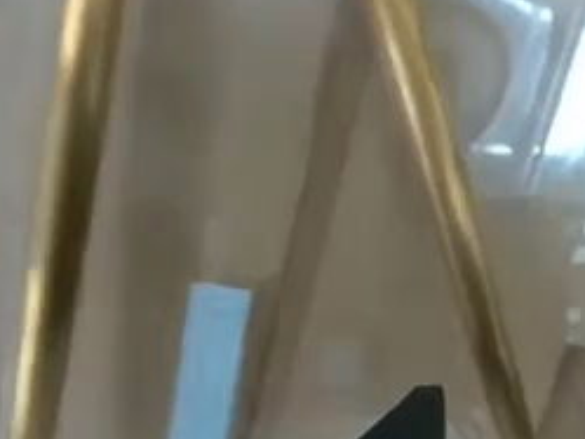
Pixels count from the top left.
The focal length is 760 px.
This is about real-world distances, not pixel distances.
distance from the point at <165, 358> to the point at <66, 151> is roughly 3.5 cm
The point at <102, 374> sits 12.8 cm from the camera.
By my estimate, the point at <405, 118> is 12.1 cm from the camera.
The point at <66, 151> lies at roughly 12.4 cm from the camera.
